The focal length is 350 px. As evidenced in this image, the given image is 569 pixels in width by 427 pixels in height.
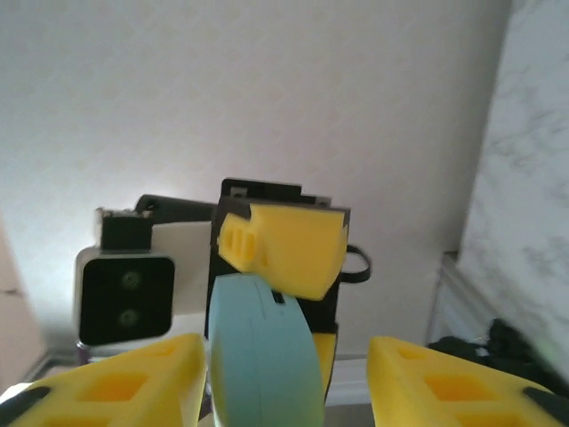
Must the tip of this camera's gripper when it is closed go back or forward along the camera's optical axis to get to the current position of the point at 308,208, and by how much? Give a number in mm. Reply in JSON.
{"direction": "forward", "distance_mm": 29}

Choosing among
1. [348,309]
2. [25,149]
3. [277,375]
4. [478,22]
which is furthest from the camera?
[348,309]

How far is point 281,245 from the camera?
108 millimetres

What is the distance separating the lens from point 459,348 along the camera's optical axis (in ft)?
1.55

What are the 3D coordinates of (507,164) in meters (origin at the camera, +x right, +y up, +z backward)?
(0.352, 0.078, -0.547)

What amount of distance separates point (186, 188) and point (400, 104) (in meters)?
0.45

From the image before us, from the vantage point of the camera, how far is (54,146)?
668 mm

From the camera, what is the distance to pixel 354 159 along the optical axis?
2.262ft

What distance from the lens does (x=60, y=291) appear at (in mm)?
778

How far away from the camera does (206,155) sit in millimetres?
677

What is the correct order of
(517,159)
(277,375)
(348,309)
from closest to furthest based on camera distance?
(277,375), (517,159), (348,309)

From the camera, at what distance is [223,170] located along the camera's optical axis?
687 millimetres

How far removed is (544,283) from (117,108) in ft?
2.46

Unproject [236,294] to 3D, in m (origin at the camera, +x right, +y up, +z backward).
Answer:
(-0.013, -0.022, -0.095)

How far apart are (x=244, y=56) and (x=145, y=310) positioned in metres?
0.56

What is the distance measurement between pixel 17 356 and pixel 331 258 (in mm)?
1302

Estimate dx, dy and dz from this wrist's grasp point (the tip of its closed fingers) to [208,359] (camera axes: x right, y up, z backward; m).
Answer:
(-0.021, -0.003, 0.002)

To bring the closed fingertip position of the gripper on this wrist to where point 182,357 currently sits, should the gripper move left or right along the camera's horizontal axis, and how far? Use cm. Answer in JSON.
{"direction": "left", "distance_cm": 2.4}

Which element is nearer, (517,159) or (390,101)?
(517,159)

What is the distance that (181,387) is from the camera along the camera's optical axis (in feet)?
0.24

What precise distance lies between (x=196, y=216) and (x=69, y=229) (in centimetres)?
64.7

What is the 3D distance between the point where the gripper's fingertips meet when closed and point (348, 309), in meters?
0.75

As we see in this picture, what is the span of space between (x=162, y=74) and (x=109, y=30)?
0.11 m

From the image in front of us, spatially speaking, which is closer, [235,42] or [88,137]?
[235,42]

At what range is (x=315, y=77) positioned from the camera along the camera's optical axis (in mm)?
638

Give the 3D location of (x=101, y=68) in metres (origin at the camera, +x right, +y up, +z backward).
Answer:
(-0.333, 0.262, -0.622)

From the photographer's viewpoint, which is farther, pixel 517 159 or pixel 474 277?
pixel 474 277
